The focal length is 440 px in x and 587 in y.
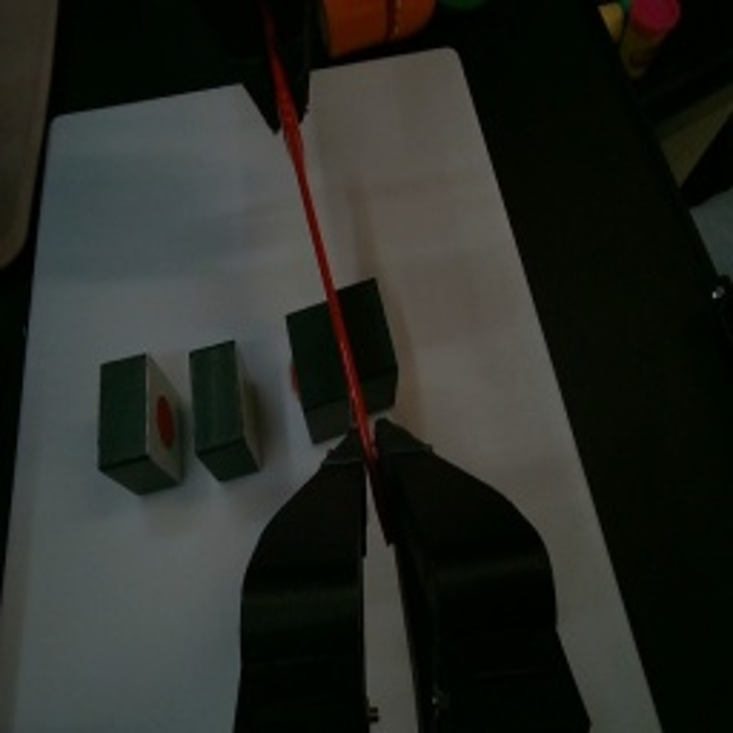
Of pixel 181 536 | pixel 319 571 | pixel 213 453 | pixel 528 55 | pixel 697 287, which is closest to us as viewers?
pixel 319 571

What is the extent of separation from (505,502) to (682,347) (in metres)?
0.194

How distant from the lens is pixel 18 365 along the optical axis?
22.8 cm

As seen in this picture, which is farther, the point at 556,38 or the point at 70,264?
the point at 556,38

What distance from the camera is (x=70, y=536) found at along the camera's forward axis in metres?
0.197

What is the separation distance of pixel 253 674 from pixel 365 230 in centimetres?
20.6

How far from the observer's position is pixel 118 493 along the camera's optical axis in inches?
7.99

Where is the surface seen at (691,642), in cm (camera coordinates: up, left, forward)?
(-8.4, -13.3, 17.9)

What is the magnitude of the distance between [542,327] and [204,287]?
18.1 centimetres

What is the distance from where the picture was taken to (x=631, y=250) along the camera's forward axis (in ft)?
0.804

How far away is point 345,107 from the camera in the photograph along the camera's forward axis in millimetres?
285

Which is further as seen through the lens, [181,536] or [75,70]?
[75,70]

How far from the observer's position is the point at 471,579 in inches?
2.82

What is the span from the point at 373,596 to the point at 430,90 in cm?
23.7

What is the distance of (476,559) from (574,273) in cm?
20.2

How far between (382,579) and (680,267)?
205 millimetres

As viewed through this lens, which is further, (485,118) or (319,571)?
(485,118)

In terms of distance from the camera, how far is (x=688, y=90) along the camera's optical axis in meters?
0.554

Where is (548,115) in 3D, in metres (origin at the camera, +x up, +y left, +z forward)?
(0.121, -0.116, 0.281)

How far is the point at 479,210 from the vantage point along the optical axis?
25.5 centimetres

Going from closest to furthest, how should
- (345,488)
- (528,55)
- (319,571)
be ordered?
(319,571) < (345,488) < (528,55)

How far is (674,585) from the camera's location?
0.186 m

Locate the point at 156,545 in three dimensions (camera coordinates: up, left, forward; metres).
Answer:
(-0.059, 0.094, 0.195)
